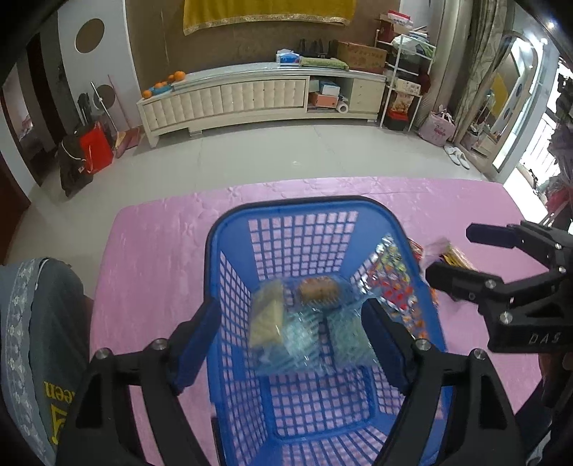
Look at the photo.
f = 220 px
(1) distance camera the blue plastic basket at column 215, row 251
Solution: approx. 17.5 cm
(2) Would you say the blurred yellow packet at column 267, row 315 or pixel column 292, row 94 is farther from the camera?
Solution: pixel column 292, row 94
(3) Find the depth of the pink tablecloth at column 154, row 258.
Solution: approx. 30.2 cm
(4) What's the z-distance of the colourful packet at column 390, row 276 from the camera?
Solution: approx. 19.5 cm
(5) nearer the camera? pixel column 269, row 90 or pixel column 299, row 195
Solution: pixel column 299, row 195
